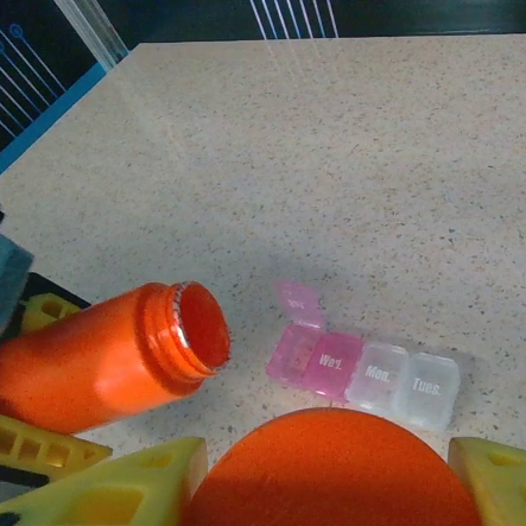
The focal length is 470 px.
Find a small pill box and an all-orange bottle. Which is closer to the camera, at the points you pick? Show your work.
Small pill box: at (397, 385), depth ≈ 26.2 cm
All-orange bottle: at (138, 350), depth ≈ 17.9 cm
Comparison: 17.9 < 26.2
Closer: all-orange bottle
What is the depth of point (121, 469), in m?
0.076
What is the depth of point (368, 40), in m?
0.526
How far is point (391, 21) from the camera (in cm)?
50.5
